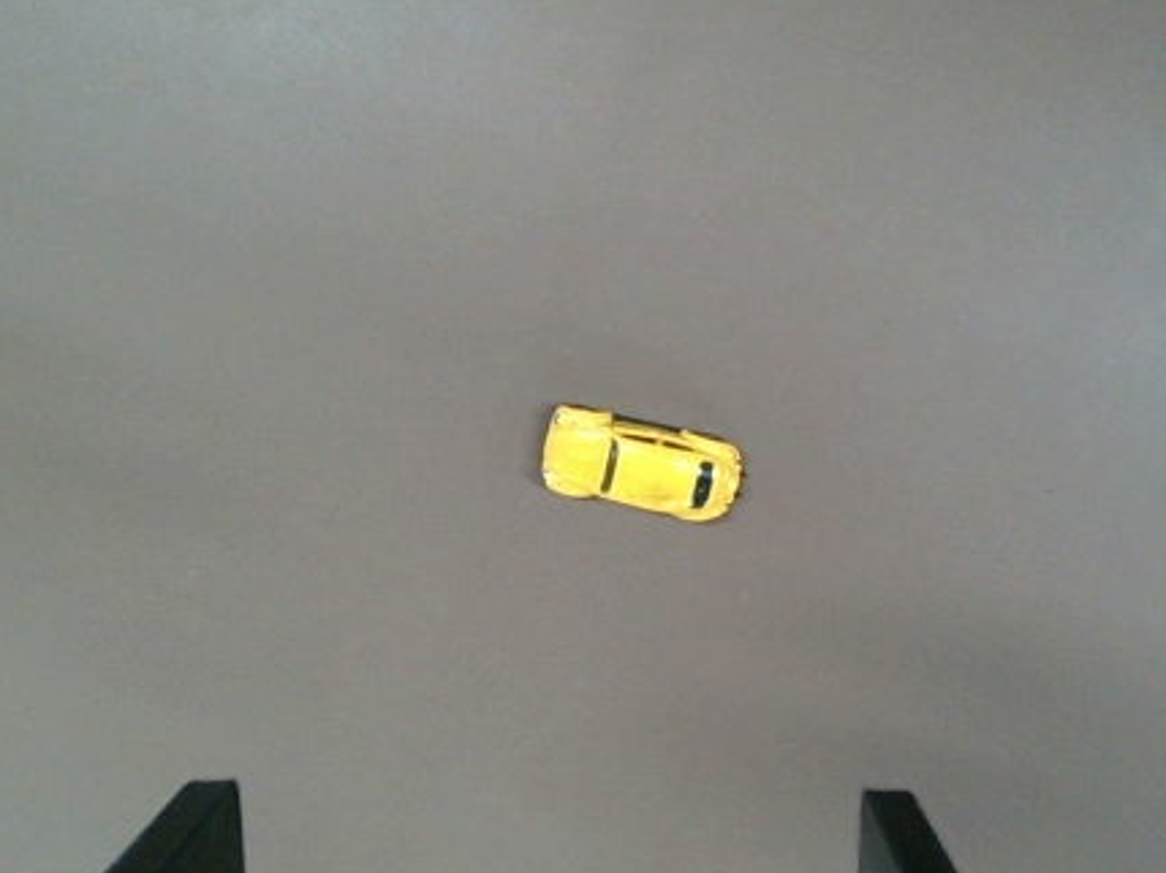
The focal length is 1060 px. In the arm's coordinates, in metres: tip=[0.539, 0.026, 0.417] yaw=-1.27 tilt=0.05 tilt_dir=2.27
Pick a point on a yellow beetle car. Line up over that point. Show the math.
Yellow beetle car: at (672, 471)
Where the gripper would land: (633, 441)
Offset right in the image ≈ 0.020 m
Offset up in the image ≈ -0.016 m
Image right, in the arm's axes = (cos(yaw), sin(yaw)) = (cos(-1.27), sin(-1.27)) = (0.296, -0.955)
Image up, in the arm's axes = (-sin(yaw), cos(yaw)) = (0.955, 0.296)
Move = offset right * image right + offset up * image up = 0.020 * (0.296, -0.955) + (-0.016) * (0.955, 0.296) = (-0.009, -0.024) m
Target = tip + move = (0.539, 0.026) + (-0.009, -0.024) = (0.530, 0.002) m
Length of the move = sqrt((-0.009)^2 + (-0.024)^2) = 0.026 m
Lined up already (within 0.02 m)? 0.026 >= 0.02, so no
